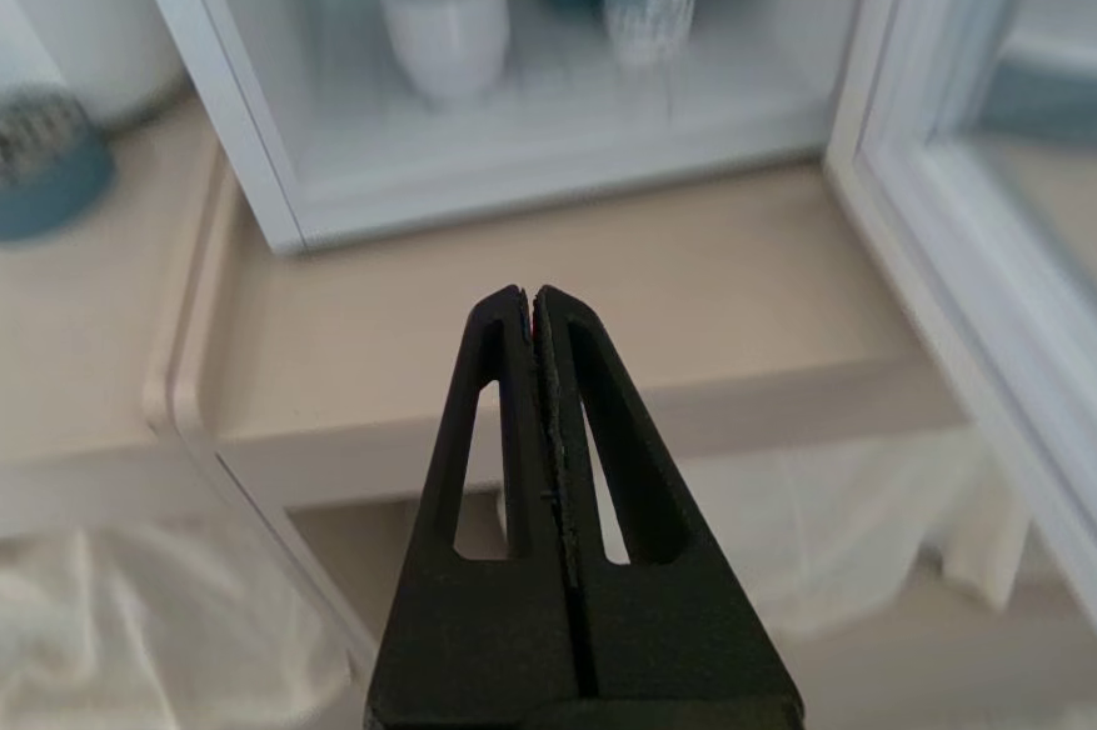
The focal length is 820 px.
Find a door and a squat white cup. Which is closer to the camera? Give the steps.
Door: pixel (1023, 319), depth ~ 33.2 cm
Squat white cup: pixel (447, 14), depth ~ 46.4 cm
Comparison: 33.2 < 46.4
Answer: door
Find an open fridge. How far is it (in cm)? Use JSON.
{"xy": [248, 94], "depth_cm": 42.9}
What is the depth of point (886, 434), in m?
0.489
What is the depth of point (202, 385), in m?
0.444
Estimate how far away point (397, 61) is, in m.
0.544
